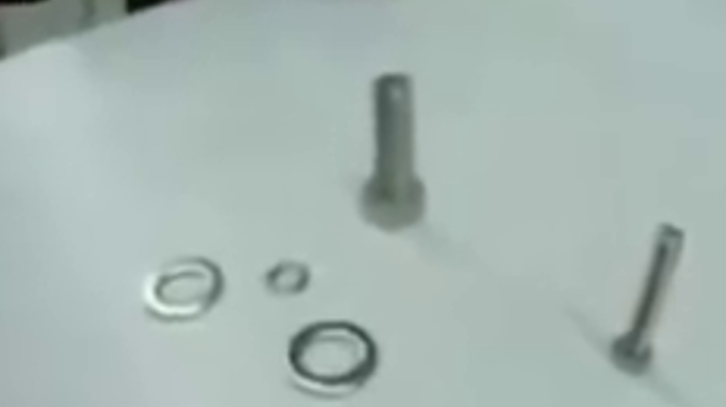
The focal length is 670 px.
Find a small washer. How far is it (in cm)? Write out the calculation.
Position in the image: (183, 292)
Edges: (145, 289), (223, 289)
Span in pixels = 223 - 145 = 78 px
Physical span ~ 3.4 cm
Depth = focal length * physical span / span in pixels = 670 * 3.4 / 78 = 29.2 cm
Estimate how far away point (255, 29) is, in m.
0.532
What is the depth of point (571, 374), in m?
0.223
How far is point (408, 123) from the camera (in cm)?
28.1
